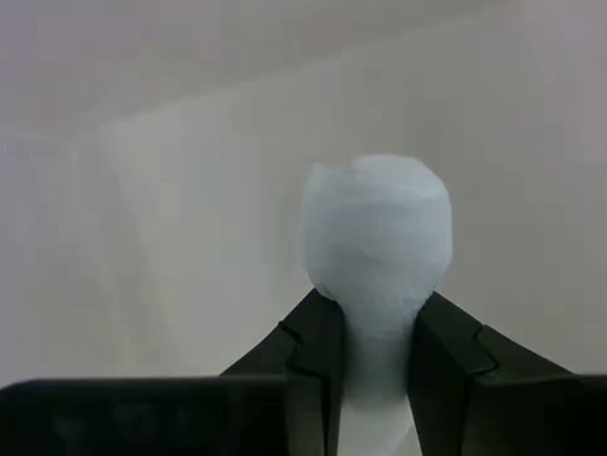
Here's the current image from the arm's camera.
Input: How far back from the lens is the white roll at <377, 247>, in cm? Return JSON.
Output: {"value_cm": 8.3}
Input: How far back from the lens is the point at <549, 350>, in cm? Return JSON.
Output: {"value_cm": 24.0}
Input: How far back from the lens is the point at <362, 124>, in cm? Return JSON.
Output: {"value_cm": 24.2}
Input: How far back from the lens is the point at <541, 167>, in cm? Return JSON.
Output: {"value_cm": 23.2}
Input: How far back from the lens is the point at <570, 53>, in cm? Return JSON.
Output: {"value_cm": 22.2}
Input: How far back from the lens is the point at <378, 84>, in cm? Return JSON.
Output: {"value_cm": 23.8}
